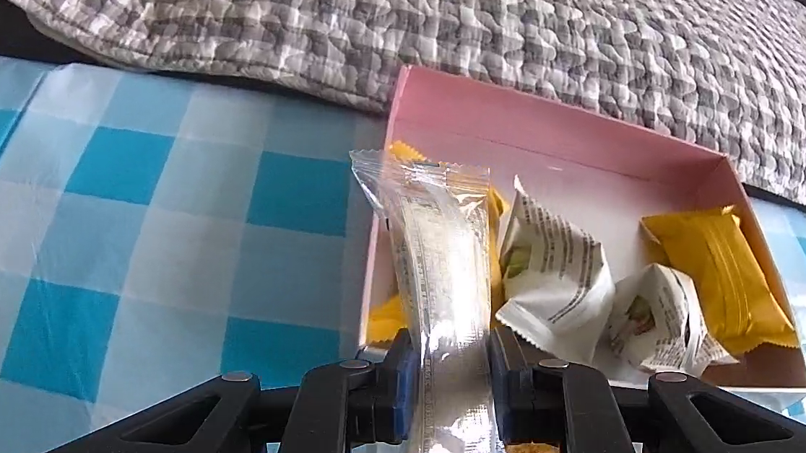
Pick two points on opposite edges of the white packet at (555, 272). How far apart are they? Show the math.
Physical span ≈ 5.6 cm
Opposite edges: (501, 261), (614, 284)
Span in the image = √((614 - 501)² + (284 - 261)²) = 115 px
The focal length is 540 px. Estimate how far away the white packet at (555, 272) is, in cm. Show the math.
Distance = focal length × physical span / span in the image = 540 × 5.6 / 115 = 26.3 cm
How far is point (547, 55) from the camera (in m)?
0.38
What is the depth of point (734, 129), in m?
0.41
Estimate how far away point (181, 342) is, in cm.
22.1
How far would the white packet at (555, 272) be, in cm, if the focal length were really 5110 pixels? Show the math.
Distance = focal length × physical span / span in the image = 5110 × 5.6 / 115 = 248.8 cm
